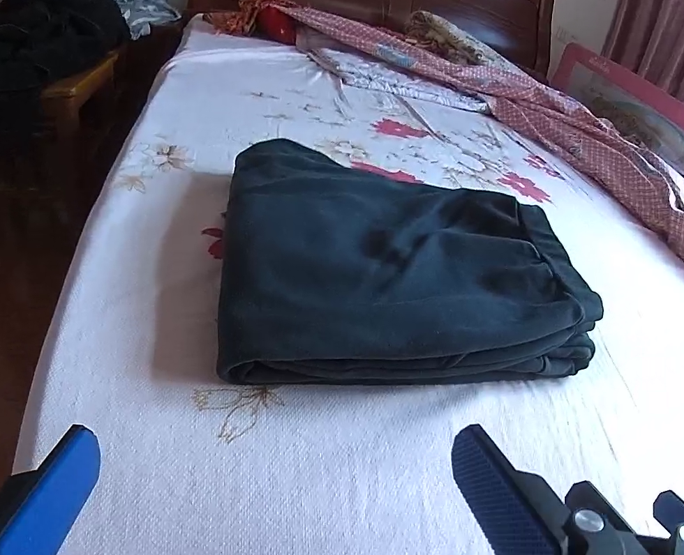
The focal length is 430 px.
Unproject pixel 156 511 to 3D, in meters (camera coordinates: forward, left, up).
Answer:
(0.160, 0.081, -0.106)

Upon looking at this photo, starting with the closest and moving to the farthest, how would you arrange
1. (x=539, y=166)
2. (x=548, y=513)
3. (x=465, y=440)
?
1. (x=548, y=513)
2. (x=465, y=440)
3. (x=539, y=166)

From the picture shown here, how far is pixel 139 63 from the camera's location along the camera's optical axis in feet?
4.200

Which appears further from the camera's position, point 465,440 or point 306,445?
point 306,445

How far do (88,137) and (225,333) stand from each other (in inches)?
33.66

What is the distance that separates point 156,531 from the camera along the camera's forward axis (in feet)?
0.503

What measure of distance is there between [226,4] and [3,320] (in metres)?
1.428

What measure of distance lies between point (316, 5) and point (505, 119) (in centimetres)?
102.5

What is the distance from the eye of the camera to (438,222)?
13.41 inches

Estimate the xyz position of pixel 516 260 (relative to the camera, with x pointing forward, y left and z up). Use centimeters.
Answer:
(31.5, -13.6, 1.5)

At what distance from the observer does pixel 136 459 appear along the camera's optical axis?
6.92 inches

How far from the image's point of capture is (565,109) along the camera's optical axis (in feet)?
3.458

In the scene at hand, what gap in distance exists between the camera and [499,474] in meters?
0.088

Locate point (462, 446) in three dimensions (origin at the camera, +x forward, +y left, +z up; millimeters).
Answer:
(109, -34, -45)

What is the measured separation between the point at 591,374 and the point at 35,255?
3.880 ft

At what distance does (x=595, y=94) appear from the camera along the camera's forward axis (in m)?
1.662

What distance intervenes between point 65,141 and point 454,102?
3.006 ft

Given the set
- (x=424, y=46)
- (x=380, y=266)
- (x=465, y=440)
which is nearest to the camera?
(x=465, y=440)

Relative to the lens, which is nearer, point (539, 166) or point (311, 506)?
point (311, 506)

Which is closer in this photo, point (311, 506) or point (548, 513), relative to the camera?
point (548, 513)

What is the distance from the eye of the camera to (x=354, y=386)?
0.252 metres

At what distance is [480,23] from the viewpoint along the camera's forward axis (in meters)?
1.773

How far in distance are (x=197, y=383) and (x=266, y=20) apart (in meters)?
1.298
